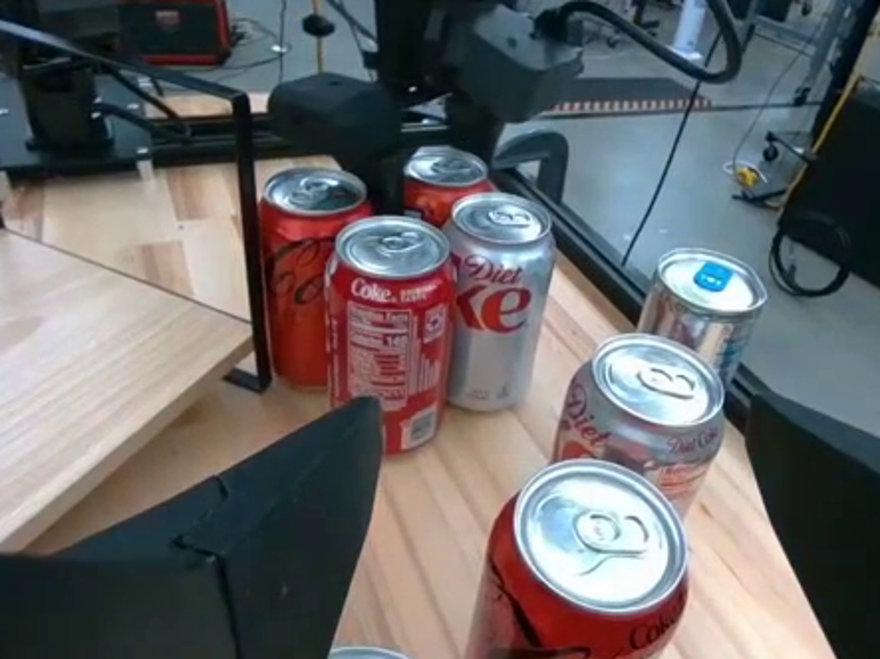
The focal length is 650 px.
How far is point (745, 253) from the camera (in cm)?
229.9
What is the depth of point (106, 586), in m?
0.045
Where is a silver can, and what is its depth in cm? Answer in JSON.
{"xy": [501, 225], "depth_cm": 34.2}
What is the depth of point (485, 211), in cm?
35.2
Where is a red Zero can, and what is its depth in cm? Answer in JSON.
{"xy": [585, 578], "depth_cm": 18.4}
